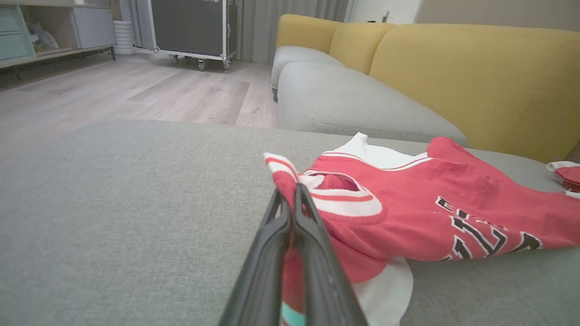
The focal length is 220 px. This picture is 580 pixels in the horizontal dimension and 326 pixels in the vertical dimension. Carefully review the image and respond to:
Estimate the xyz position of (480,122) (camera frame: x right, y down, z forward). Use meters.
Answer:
(0.614, -0.163, 0.694)

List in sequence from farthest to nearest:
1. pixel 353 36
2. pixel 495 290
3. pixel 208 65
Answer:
pixel 208 65
pixel 353 36
pixel 495 290

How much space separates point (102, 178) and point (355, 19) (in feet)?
10.756

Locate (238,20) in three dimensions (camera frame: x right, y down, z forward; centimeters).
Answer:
(-70.7, -210.4, 300.1)

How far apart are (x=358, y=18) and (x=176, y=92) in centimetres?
229.4

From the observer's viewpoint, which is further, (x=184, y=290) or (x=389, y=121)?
(x=389, y=121)

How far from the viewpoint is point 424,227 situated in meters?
0.152

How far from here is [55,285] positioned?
0.140 m

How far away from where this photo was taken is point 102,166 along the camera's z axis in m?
0.250

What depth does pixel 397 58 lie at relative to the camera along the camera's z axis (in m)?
1.208

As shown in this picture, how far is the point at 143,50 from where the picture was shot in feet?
9.299

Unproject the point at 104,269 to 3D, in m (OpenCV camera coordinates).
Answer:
(-0.132, 0.070, 0.153)

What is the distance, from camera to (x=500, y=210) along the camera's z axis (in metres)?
0.245

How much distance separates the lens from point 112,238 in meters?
0.173

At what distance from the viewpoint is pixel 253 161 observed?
0.288 meters

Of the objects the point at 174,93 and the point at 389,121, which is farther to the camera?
the point at 174,93

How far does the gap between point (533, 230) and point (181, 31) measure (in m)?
2.705

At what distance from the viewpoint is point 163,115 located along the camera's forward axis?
1.275 metres

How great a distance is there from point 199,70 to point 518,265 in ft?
8.795

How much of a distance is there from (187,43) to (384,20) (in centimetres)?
189.0

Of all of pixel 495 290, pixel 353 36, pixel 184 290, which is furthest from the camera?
pixel 353 36

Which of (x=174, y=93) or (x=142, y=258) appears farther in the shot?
(x=174, y=93)

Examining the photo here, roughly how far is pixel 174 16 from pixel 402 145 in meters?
2.509
